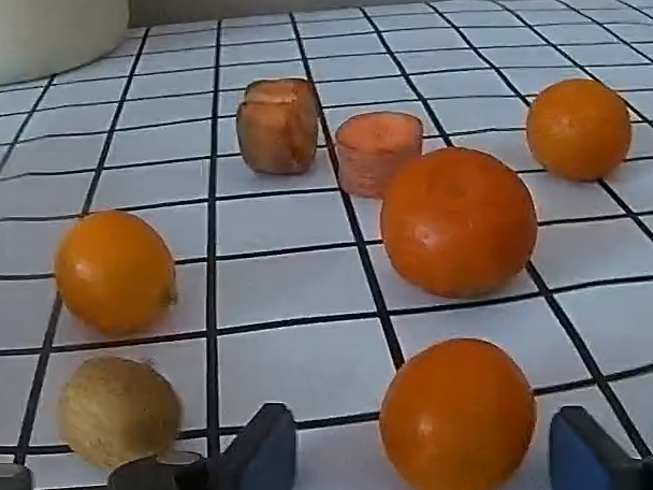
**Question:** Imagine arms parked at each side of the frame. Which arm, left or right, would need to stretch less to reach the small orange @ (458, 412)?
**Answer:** right

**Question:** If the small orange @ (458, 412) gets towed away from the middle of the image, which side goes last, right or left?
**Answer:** left

